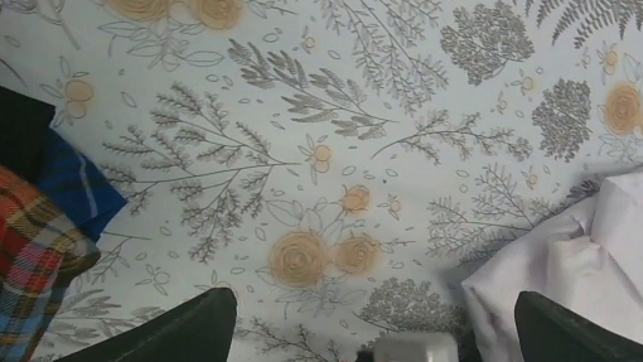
A card covers exactly one half of the image, left or right. Which half must it be if the part of the plaid shirt located at (37, 250) is showing?
Options: right | left
right
Would the left arm have the shorter reach to the collar, if arms stood at the photo's left and right edges?
Options: yes | no
no
